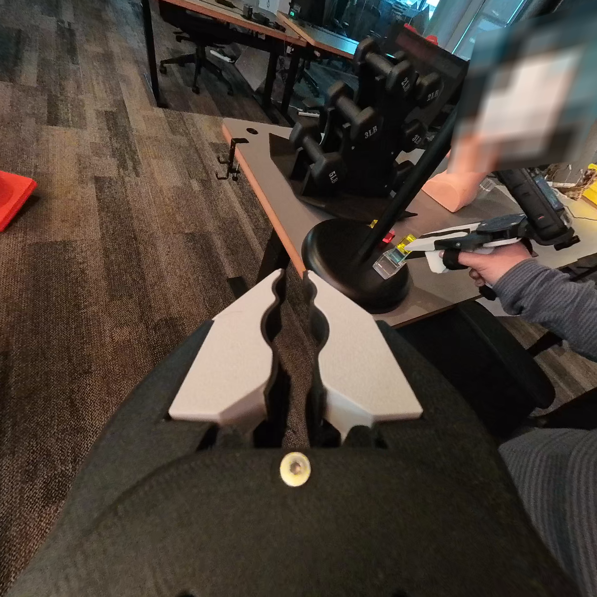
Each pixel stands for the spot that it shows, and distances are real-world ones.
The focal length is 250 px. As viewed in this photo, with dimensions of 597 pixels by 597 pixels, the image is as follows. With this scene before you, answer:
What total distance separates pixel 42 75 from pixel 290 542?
3.016 m

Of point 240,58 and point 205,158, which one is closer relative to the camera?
point 205,158

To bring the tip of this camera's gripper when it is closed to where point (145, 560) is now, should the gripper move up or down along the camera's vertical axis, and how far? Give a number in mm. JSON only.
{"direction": "down", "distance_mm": 56}

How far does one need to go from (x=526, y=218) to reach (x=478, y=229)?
50mm

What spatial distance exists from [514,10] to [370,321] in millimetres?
7171

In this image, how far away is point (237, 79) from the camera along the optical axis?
2.915 meters

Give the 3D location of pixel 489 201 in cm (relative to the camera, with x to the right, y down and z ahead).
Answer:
(82.9, -42.2, 108.6)

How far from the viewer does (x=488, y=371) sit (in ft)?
1.779

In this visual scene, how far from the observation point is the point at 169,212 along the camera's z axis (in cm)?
140.9

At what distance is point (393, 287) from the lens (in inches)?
19.43

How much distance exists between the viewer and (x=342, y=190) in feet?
2.230

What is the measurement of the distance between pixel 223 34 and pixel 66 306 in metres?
2.321

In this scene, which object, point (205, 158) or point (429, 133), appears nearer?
point (429, 133)

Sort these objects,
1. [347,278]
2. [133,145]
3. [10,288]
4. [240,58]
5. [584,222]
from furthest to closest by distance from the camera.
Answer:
[240,58]
[133,145]
[584,222]
[10,288]
[347,278]

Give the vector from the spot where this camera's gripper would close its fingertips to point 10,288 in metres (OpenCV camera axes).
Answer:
(-1.084, -0.022, 0.789)

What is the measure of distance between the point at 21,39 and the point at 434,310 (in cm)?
353.2

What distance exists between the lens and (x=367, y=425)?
2.48 inches

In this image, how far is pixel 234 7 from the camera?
1.913 meters

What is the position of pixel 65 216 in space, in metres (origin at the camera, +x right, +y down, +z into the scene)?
(-1.105, -0.389, 1.189)

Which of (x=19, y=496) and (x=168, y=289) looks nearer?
(x=19, y=496)

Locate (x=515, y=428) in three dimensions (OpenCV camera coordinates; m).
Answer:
(0.482, 0.290, 0.556)

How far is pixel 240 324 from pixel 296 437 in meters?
1.009

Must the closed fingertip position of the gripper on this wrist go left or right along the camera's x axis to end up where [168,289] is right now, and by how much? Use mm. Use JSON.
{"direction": "left", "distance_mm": 588}

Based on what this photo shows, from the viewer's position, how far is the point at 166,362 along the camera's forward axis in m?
0.078

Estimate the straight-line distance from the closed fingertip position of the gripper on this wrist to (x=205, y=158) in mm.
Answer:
2053

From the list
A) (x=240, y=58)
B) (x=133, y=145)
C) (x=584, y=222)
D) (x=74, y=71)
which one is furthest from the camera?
(x=240, y=58)

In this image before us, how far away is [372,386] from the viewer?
71 millimetres
